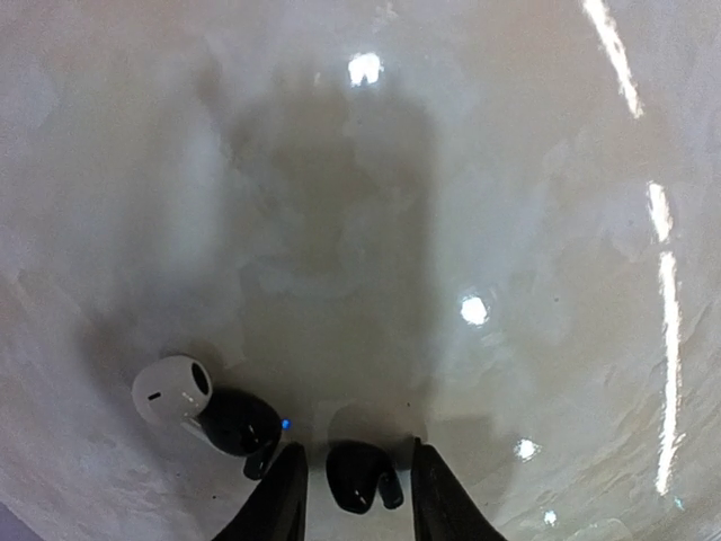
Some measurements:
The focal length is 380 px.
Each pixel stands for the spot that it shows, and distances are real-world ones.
<question>From pixel column 157, row 280, how far is pixel column 359, row 284? Roughly is fine. Don't use digits.</question>
<answer>four centimetres</answer>
<question>Pixel column 124, row 177 or pixel column 149, row 461, which one's closer?</question>
<answer>pixel column 124, row 177</answer>
<question>Quick one: depth of pixel column 290, row 113? Roughly is fine. Don't use digits.</question>
<answer>seven centimetres</answer>
<question>How far apart, point to point, are pixel column 149, row 461 and pixel column 290, row 113? Roughly is fine. Don't use digits.</question>
<answer>eleven centimetres</answer>
<question>What's the camera depth reading for pixel column 359, row 284? Roughly is fine. Don't use digits.</question>
<answer>eight centimetres</answer>
<question>the depth at pixel column 157, row 280? Roughly is fine. Don't use digits.</question>
<answer>eight centimetres</answer>
